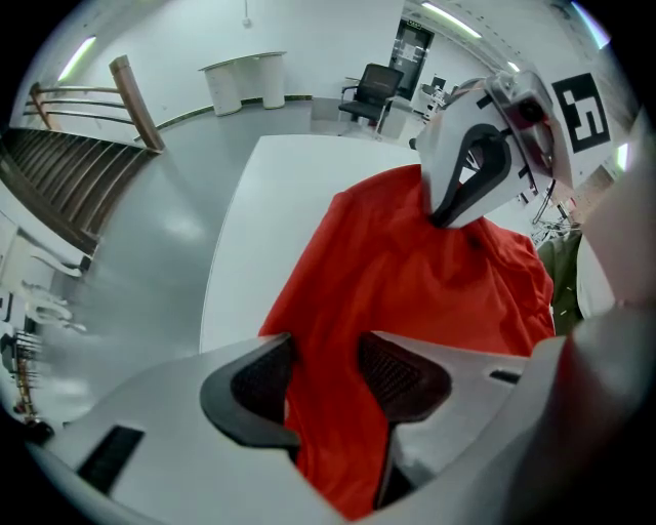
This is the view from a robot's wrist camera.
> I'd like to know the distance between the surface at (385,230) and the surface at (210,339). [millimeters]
About 166 mm.
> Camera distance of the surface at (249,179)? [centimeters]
About 17.2 cm.
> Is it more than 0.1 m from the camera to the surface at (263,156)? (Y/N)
Y.
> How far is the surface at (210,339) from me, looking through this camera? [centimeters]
About 9.8 cm.
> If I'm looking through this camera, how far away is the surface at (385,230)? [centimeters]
About 11.9 cm.
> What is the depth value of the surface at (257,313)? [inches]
About 4.4 in.
